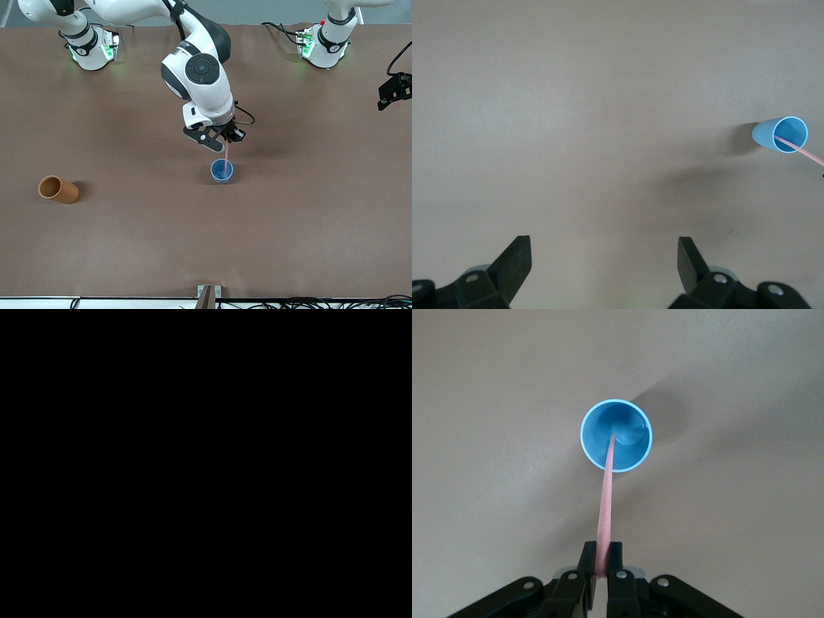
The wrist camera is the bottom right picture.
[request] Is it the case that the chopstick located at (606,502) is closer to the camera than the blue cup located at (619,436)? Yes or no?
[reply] yes
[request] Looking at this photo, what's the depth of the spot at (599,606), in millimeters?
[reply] 443 millimeters
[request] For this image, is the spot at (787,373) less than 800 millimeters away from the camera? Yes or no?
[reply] yes
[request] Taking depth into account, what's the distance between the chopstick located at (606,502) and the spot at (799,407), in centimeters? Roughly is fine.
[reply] 30 centimeters
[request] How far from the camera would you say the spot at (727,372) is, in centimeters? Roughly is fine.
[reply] 33 centimeters
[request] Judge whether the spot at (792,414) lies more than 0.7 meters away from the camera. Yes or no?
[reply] no
